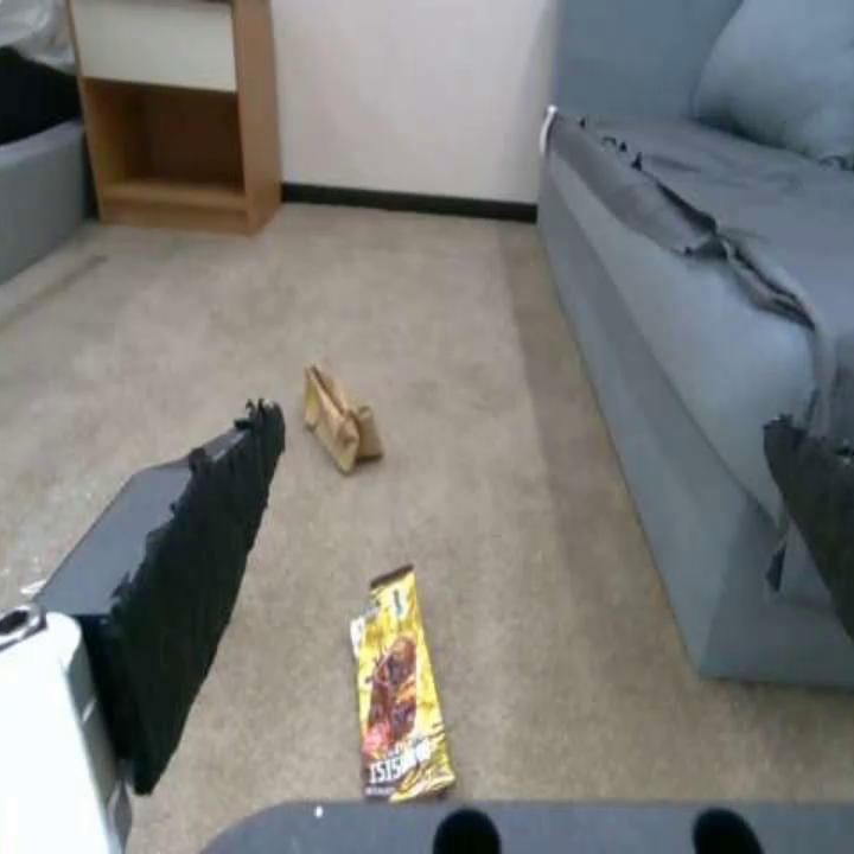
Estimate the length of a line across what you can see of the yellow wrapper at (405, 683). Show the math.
Real span ≈ 7.3 cm
Edges: (358, 693), (433, 678)
Apparent span = √((433 - 358)² + (693 - 678)²) = 76 px
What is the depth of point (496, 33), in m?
1.711
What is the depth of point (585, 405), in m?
1.024
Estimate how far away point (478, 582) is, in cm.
68.5
